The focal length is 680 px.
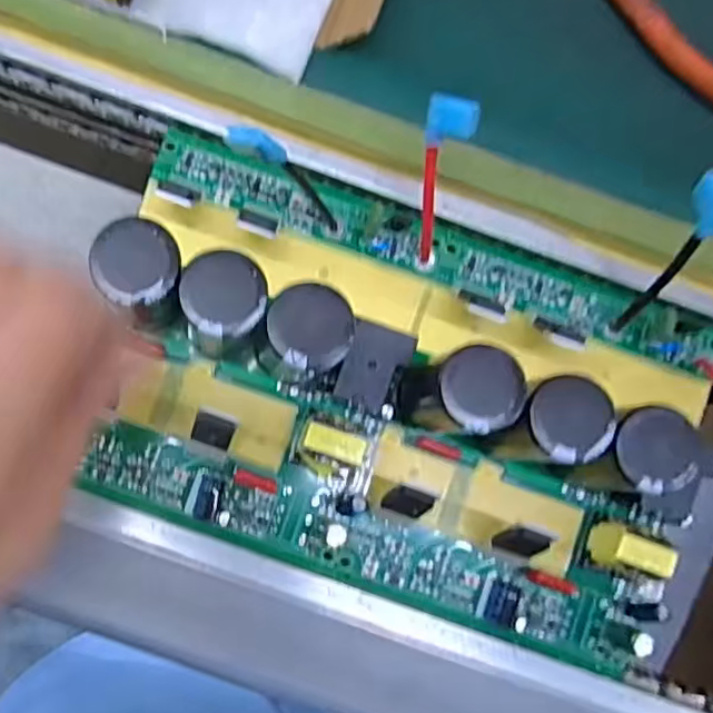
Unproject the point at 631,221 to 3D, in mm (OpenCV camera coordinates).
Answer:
(101, -50, 288)

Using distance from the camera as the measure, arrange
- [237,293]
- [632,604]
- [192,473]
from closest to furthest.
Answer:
[237,293] < [192,473] < [632,604]

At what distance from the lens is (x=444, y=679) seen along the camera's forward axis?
25.5 cm

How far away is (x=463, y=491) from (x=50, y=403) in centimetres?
18.5

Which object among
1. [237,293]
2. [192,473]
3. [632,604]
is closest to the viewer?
[237,293]

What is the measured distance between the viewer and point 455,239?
29.2 cm

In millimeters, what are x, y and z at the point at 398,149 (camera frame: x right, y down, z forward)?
(14, -80, 280)

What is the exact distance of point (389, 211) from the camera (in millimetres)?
287

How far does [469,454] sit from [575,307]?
7.5cm

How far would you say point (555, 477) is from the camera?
0.291m

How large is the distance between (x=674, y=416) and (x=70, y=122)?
10.53 inches

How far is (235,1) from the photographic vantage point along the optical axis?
263 mm

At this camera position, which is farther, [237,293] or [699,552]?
[699,552]

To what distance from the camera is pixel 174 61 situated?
26.4 cm

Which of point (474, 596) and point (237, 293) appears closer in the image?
point (237, 293)

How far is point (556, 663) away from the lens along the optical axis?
0.895ft

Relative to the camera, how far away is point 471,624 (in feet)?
0.886

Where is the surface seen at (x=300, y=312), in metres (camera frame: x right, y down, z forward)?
(-0.020, -0.014, 0.222)

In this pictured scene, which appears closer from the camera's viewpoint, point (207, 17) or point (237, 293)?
point (237, 293)

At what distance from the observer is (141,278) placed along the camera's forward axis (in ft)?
0.695

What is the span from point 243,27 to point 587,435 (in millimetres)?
193

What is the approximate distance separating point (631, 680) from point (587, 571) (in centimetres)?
4.8
